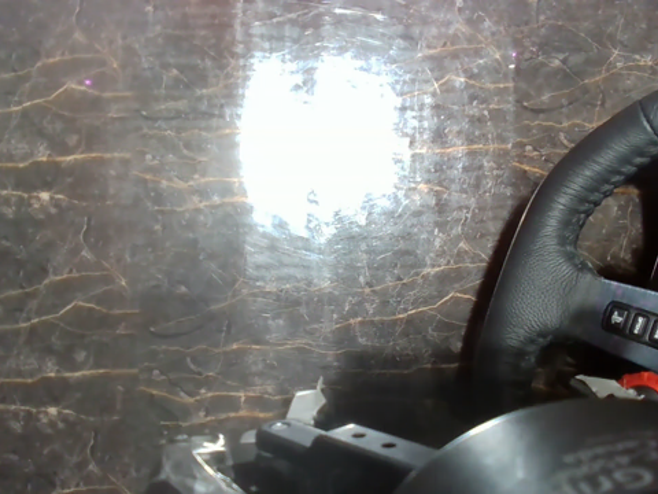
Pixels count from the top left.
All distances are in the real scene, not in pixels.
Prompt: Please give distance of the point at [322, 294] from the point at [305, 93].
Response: 137 mm

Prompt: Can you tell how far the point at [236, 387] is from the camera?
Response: 425 mm

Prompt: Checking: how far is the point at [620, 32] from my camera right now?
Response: 416 mm

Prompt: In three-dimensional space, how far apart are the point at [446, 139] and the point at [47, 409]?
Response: 328 mm

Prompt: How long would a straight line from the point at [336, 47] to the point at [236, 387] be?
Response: 241 mm

